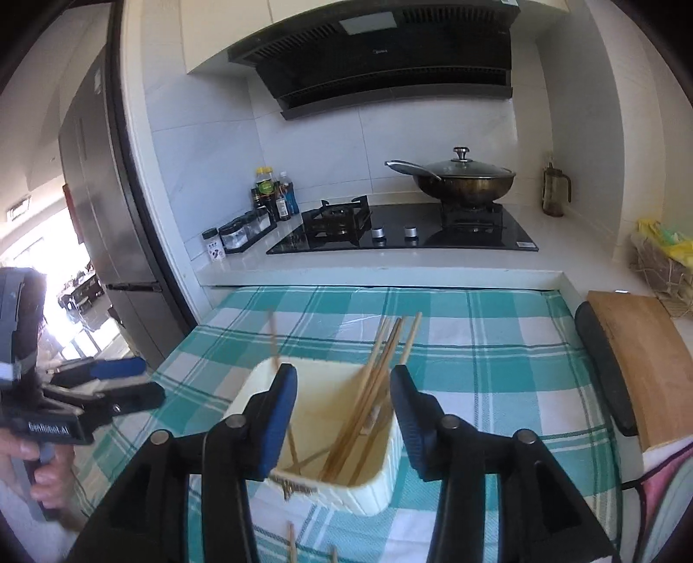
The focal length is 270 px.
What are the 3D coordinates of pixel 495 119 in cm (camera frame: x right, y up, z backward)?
(58.0, 68.1, -70.9)

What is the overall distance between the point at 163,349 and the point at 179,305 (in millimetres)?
535

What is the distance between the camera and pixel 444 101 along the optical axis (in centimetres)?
74.2

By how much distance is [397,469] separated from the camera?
0.252 m

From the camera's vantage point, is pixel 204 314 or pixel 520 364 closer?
pixel 520 364

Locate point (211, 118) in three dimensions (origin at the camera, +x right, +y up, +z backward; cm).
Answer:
(-49.6, 68.9, -74.7)

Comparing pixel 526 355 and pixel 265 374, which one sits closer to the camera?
pixel 265 374

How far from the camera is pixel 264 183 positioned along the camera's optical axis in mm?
1007

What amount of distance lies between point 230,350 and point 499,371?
506 mm

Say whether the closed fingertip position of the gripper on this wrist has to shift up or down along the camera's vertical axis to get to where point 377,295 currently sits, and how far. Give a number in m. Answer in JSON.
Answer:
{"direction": "up", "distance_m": 0.047}

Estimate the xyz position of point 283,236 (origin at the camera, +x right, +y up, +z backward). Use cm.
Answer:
(-20.7, 22.1, -90.0)

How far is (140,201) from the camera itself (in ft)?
1.962

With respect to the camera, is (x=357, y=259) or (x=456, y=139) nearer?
(x=357, y=259)

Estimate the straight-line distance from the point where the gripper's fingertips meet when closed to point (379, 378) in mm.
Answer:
127

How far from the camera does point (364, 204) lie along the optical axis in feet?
2.903

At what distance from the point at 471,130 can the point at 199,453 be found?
1.123 metres

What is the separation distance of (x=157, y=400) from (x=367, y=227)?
0.759 m

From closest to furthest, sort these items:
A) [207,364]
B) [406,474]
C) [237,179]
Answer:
[406,474], [207,364], [237,179]

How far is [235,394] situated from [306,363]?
216 millimetres

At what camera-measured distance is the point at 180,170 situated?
0.678 metres

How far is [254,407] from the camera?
0.084m

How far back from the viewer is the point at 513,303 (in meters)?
0.461

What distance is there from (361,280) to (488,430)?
1.386 feet

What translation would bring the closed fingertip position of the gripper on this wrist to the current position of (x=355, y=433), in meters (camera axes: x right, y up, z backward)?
(0.012, -0.098, -0.114)

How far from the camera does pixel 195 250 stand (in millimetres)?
785

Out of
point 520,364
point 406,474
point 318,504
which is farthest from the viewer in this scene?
point 520,364

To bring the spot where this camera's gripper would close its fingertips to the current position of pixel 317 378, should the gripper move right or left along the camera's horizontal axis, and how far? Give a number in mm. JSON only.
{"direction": "left", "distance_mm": 28}
